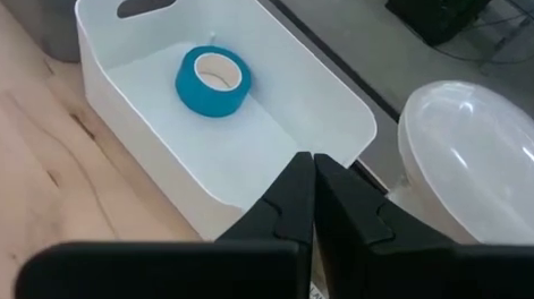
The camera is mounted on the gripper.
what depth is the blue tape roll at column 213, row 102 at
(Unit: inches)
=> 12.0 in.
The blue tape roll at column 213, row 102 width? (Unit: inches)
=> That'd be about 2.3 in.
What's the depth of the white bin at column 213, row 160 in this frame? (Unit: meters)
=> It's roughly 0.294 m from the lens.
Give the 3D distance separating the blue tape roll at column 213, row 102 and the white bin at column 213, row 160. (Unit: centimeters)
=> That's roughly 4.8 cm.
